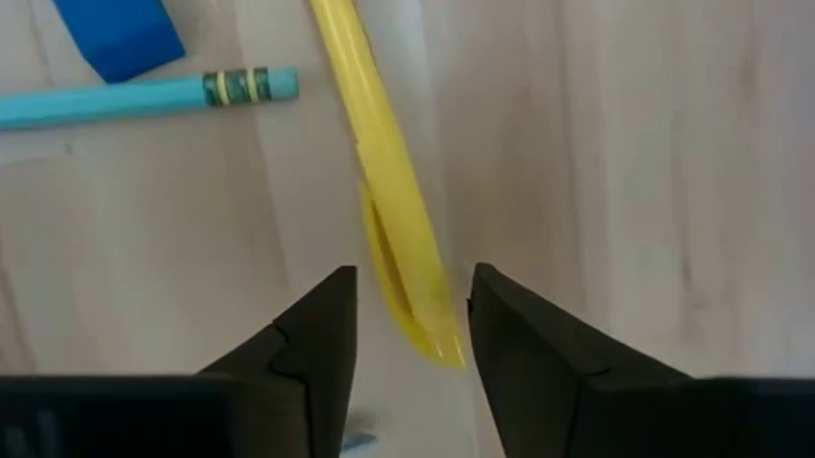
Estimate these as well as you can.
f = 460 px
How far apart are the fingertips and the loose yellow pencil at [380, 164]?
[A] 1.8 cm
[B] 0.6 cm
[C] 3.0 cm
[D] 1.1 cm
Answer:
[C]
